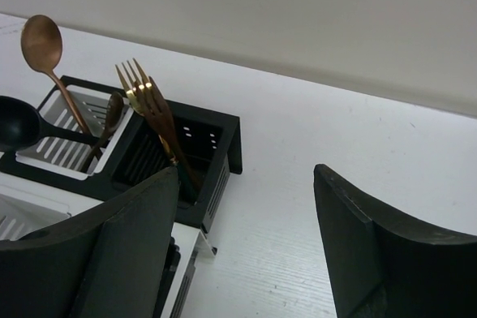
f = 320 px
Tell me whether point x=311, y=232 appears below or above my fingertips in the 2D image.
below

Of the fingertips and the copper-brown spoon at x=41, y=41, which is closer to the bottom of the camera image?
the fingertips

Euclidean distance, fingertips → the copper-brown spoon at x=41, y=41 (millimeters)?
261 mm

